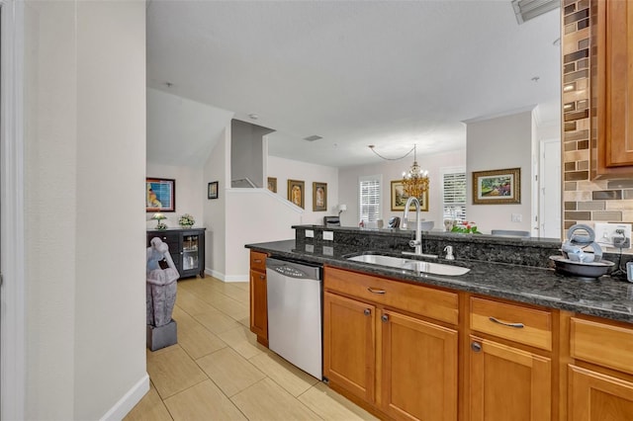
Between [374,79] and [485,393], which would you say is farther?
[374,79]

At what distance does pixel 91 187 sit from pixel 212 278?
3543mm

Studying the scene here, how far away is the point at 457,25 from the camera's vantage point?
2.10 metres

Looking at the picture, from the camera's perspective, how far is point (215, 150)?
4.64 metres

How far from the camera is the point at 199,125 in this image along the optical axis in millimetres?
4051

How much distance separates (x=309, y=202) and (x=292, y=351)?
6401 millimetres

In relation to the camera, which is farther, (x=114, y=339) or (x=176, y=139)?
(x=176, y=139)

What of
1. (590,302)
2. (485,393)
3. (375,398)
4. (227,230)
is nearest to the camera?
(590,302)

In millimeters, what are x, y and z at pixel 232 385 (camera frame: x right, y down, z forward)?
(-592, 1243, 1860)

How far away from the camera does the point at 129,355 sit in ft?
5.42

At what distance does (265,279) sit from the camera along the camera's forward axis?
226 centimetres

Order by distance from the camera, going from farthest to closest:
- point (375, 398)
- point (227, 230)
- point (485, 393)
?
point (227, 230), point (375, 398), point (485, 393)

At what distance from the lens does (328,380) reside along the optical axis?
70.1 inches

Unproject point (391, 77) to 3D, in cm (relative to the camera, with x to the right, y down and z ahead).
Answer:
(84, -149, 295)

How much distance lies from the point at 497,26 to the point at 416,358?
2557mm

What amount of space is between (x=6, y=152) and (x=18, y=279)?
0.51 m

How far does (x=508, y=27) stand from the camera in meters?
2.14

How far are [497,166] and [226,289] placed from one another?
461cm

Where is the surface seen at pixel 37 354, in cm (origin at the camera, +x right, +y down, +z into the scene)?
(-119, 61, 112)

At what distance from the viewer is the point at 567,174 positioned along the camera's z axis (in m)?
1.47

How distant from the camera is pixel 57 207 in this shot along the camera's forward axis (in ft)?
4.00

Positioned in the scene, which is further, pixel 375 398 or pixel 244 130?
pixel 244 130

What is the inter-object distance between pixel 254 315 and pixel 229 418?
2.82 feet
